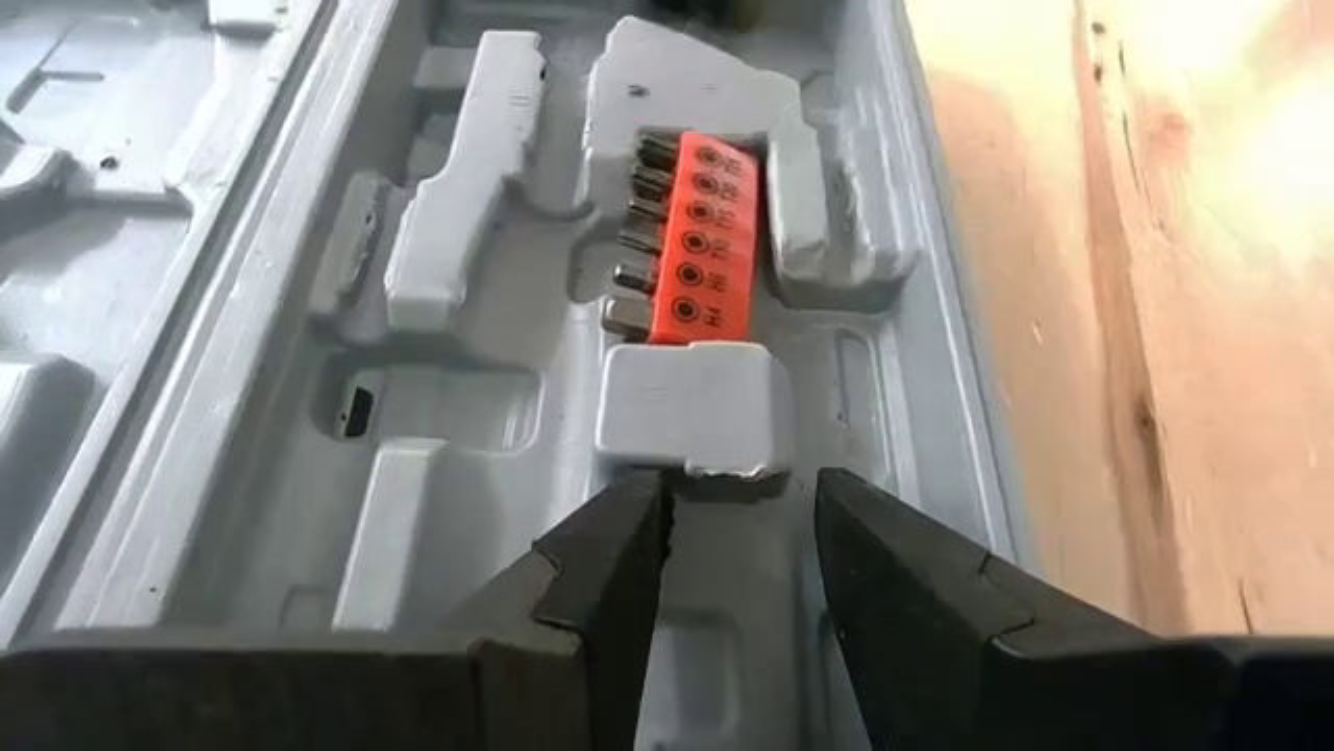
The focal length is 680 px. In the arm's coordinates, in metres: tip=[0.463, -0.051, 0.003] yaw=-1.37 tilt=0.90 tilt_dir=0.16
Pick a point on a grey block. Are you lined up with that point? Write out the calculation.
Grey block: at (688, 407)
Spot straight below the gripper: (734, 502)
Offset right in the image: about -0.008 m
Offset up in the image: about 0.015 m
Image right, in the arm's axes = (cos(yaw), sin(yaw)) = (cos(-1.37), sin(-1.37)) = (0.199, -0.980)
Image up, in the arm's axes = (-sin(yaw), cos(yaw)) = (0.980, 0.199)
Move = offset right * image right + offset up * image up = -0.008 * (0.199, -0.980) + 0.015 * (0.980, 0.199) = (0.013, 0.011) m
New position = tip + move = (0.463, -0.051) + (0.013, 0.011) = (0.476, -0.040) m
Distance to move = sqrt(0.013^2 + 0.011^2) = 0.017 m
Lined up (within 0.02 m)? 0.017 < 0.02, so yes
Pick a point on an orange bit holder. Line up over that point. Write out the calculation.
Orange bit holder: at (699, 207)
Spot straight below the gripper: (734, 502)
Offset right in the image: about -0.006 m
Offset up in the image: about 0.056 m
Image right, in the arm's axes = (cos(yaw), sin(yaw)) = (cos(-1.37), sin(-1.37)) = (0.199, -0.980)
Image up, in the arm's axes = (-sin(yaw), cos(yaw)) = (0.980, 0.199)
Move = offset right * image right + offset up * image up = -0.006 * (0.199, -0.980) + 0.056 * (0.980, 0.199) = (0.054, 0.017) m
New position = tip + move = (0.463, -0.051) + (0.054, 0.017) = (0.517, -0.034) m
Distance to move = sqrt(0.054^2 + 0.017^2) = 0.057 m
Lined up to begin with (within 0.02 m)? 0.057 >= 0.02, so no
